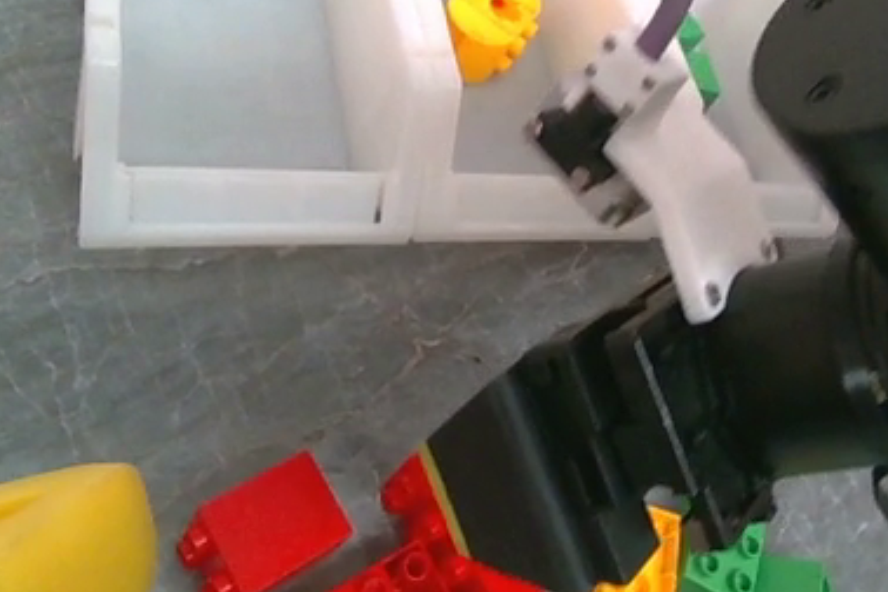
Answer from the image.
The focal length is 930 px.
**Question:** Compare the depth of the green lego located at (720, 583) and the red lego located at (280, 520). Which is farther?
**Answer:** the green lego

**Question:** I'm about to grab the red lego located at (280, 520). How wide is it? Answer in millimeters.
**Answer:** 32 millimeters

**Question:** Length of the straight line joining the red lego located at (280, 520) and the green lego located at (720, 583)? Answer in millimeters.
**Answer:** 174 millimeters

